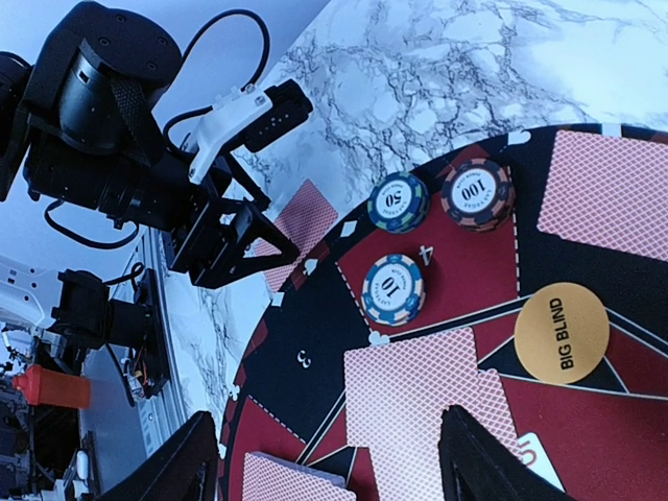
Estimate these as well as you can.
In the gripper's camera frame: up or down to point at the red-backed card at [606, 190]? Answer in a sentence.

Shift up.

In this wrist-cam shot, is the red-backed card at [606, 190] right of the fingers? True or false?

True

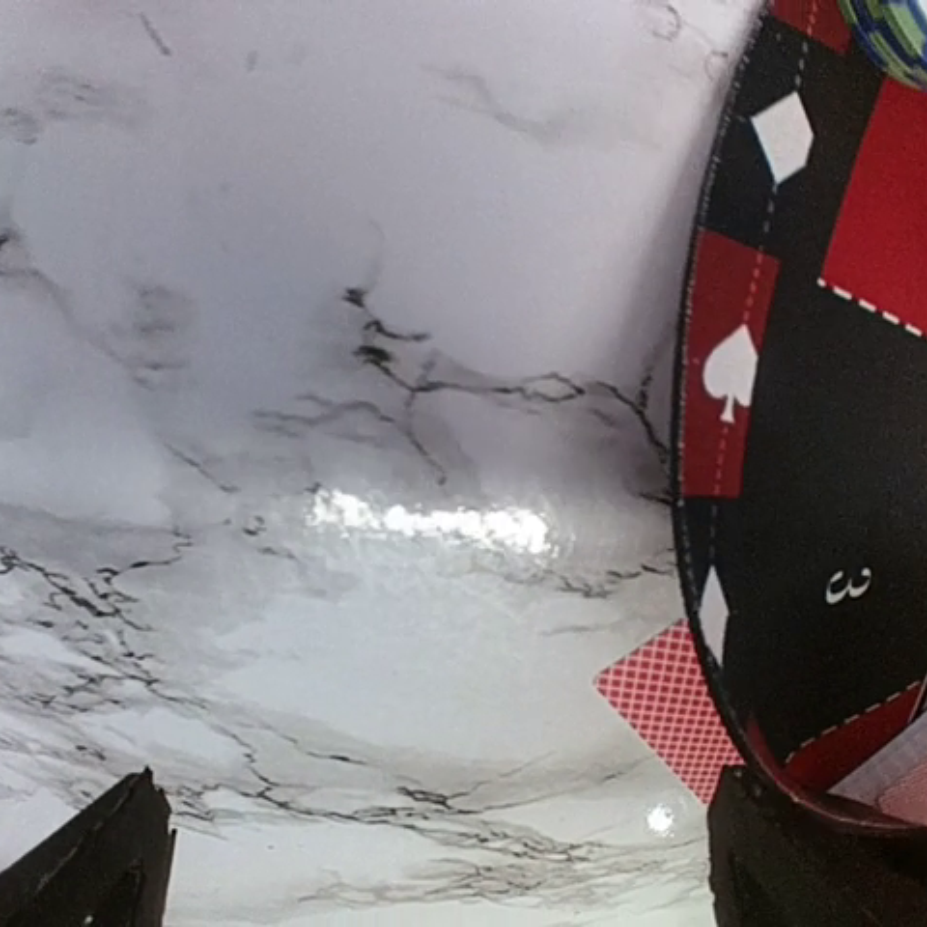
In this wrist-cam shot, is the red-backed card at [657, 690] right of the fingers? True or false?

True

